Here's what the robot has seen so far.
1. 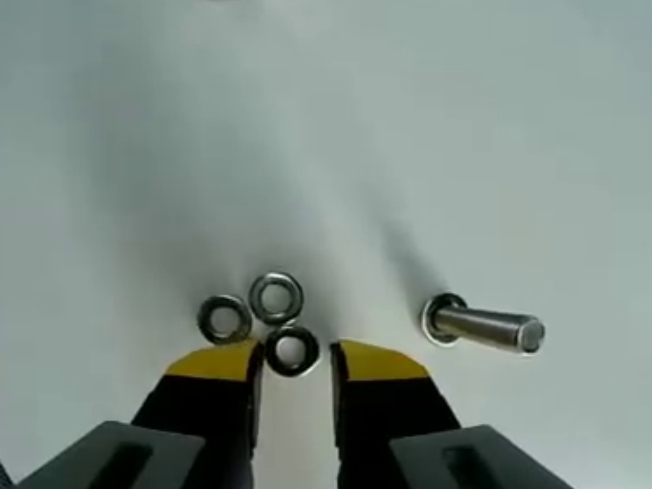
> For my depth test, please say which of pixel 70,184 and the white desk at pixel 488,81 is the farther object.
The white desk at pixel 488,81.
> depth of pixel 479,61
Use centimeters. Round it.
16 cm.
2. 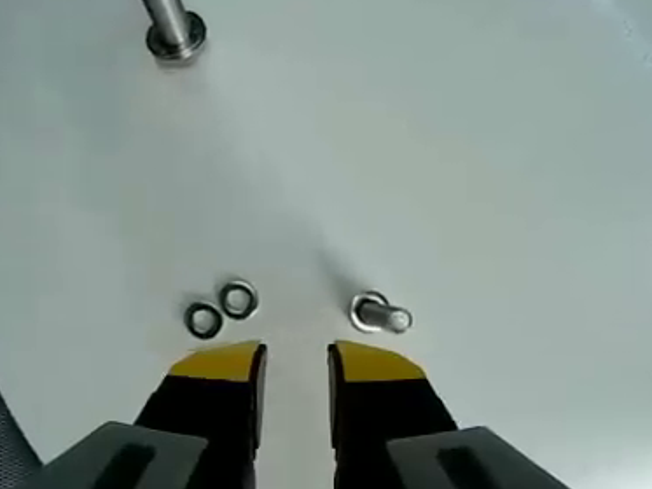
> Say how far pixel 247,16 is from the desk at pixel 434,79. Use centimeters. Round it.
13 cm.
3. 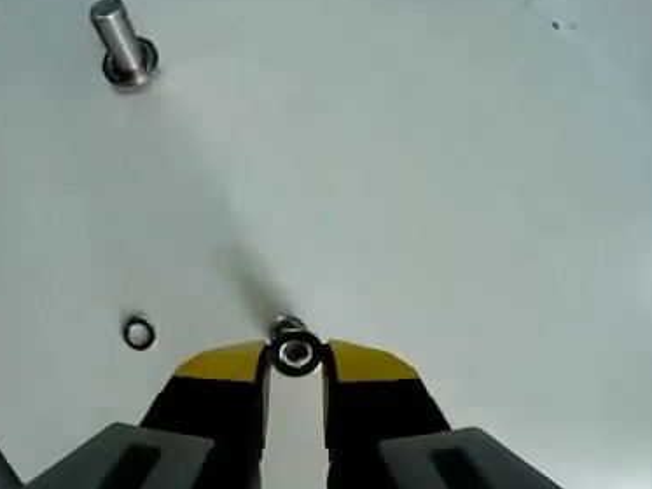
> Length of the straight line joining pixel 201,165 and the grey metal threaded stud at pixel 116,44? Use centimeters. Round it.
9 cm.
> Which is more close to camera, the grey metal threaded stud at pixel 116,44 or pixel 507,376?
The grey metal threaded stud at pixel 116,44.
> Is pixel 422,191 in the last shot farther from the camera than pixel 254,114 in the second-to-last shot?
Yes.
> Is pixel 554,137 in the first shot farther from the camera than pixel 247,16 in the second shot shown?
No.
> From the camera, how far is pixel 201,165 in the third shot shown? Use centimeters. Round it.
20 cm.
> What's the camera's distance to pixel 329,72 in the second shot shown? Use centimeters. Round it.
20 cm.
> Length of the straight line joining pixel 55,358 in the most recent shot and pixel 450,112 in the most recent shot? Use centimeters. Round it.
31 cm.
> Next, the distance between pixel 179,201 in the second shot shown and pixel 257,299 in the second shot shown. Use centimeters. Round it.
7 cm.
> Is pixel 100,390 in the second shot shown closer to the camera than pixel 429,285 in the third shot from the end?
No.
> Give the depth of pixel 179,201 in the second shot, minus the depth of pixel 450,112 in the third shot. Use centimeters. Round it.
-5 cm.
